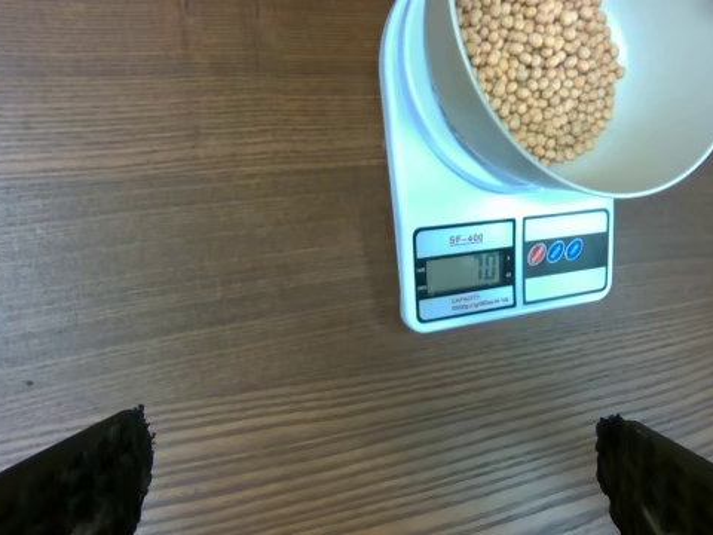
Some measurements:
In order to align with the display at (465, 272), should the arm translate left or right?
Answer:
right
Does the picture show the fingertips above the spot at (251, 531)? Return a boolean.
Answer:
true
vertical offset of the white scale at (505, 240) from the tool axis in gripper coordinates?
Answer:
down by 4.0 centimeters
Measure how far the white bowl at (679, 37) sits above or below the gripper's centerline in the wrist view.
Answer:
up by 7.1 centimeters
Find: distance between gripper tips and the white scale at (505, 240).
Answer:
21.3 centimeters
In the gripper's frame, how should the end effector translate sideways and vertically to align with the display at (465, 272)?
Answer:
right by 4.7 centimeters and down by 5.5 centimeters
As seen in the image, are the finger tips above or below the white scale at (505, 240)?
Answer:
below
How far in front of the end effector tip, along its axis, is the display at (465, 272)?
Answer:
18.3 centimeters
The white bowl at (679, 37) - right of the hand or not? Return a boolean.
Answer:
true
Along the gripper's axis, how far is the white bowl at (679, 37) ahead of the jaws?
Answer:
21.7 centimeters
